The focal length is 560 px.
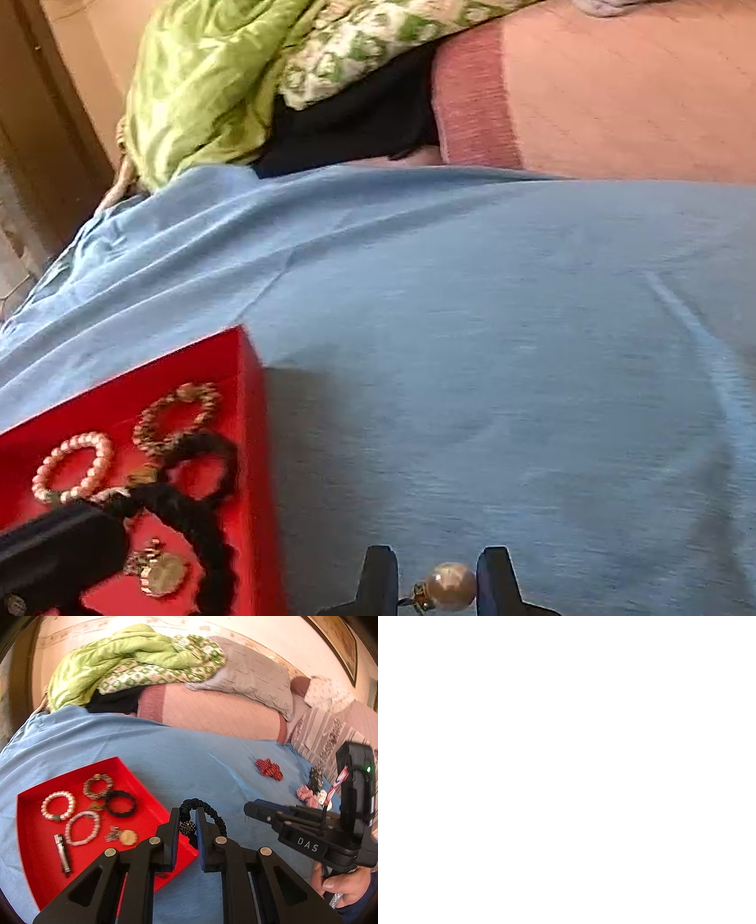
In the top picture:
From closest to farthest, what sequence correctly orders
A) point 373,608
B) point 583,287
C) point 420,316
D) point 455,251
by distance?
point 373,608 < point 583,287 < point 420,316 < point 455,251

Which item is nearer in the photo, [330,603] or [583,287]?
[330,603]

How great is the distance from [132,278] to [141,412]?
23.2cm

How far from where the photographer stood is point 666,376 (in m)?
0.25

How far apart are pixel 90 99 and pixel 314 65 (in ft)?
2.50

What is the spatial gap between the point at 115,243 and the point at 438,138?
44.1cm

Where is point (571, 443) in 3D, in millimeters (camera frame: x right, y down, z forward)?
(88, 60, 234)

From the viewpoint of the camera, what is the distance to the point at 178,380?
0.35m

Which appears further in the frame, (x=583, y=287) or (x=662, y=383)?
(x=583, y=287)

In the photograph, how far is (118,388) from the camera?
349 millimetres

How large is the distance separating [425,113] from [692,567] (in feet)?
1.88

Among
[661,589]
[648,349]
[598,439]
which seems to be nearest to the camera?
[661,589]

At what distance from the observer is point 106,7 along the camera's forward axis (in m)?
1.00

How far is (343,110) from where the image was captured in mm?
646

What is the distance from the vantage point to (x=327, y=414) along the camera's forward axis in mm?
305

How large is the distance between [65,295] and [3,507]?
0.34 m

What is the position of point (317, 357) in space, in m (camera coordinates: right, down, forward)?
(-0.040, 0.031, 0.355)

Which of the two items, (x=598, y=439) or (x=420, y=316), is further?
(x=420, y=316)

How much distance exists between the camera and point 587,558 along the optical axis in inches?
7.22

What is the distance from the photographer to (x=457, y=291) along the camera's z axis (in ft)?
1.22

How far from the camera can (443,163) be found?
0.64 metres

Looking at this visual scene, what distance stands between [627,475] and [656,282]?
0.15m

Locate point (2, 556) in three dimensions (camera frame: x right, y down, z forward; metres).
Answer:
(-0.097, 0.055, 0.105)
